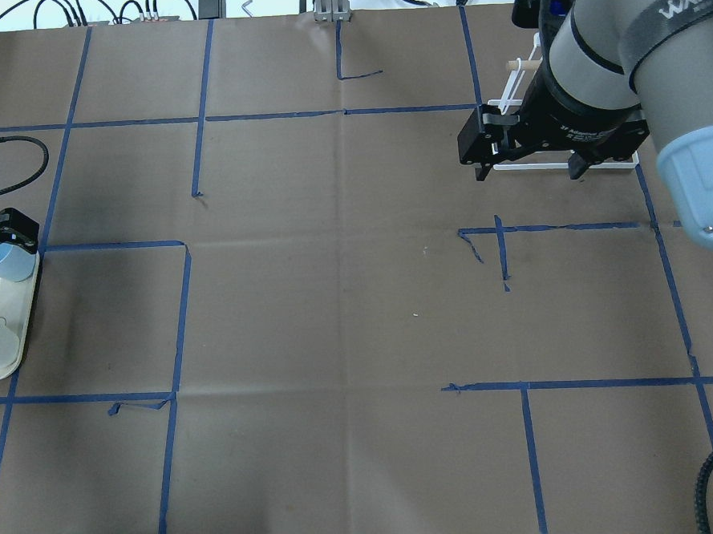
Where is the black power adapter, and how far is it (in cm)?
(212, 2), 120.2 cm
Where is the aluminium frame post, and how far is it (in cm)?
(332, 3), 103.1 cm
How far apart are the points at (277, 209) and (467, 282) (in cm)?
32.1
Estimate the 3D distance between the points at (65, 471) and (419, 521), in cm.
47.9
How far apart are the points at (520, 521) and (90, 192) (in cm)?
81.6
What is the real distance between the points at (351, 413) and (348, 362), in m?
0.07
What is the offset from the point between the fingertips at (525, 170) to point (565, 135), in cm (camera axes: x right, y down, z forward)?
-1.7, -0.8, -13.5
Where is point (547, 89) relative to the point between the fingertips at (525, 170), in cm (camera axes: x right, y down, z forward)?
-3.9, -3.7, -15.4
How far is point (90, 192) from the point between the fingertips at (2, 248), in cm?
18.6
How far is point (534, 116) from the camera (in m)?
0.43
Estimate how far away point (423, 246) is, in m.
0.87
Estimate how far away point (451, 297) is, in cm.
83.2
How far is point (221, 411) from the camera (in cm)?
78.3
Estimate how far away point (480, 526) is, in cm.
70.9
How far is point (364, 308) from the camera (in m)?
0.83
